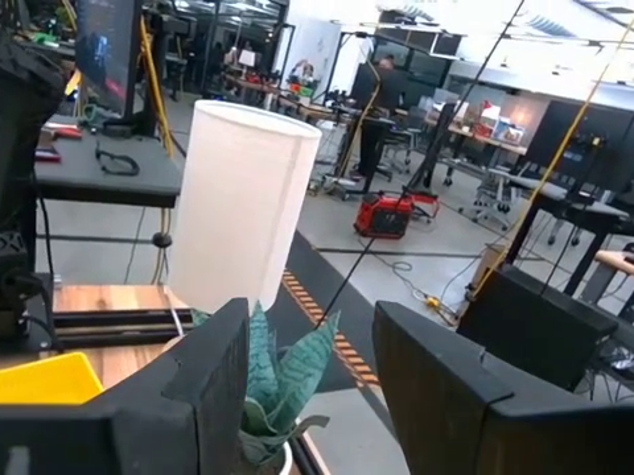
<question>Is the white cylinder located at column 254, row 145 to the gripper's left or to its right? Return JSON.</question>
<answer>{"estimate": "left"}</answer>
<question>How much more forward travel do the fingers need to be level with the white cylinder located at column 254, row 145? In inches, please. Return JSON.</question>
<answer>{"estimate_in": 14.9}</answer>
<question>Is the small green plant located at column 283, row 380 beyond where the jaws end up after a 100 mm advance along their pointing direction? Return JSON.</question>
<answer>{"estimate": true}</answer>
